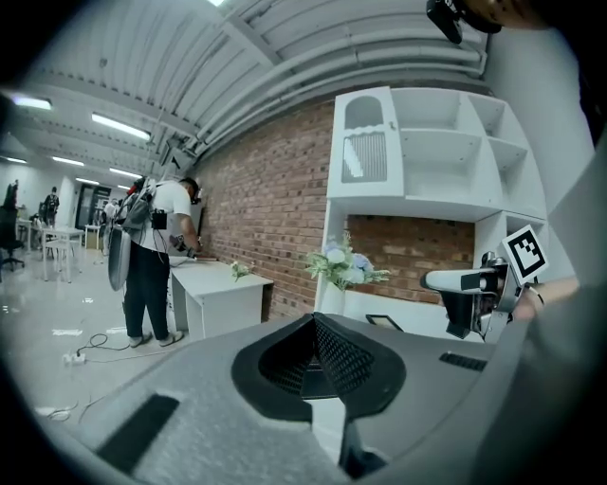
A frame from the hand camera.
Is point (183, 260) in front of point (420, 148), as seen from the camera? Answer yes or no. no
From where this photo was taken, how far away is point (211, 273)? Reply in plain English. The depth is 98.9 cm.
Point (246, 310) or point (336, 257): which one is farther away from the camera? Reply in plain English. Point (246, 310), by depth.
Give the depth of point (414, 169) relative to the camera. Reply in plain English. I'd say 60.0 cm.
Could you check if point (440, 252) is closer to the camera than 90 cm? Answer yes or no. yes
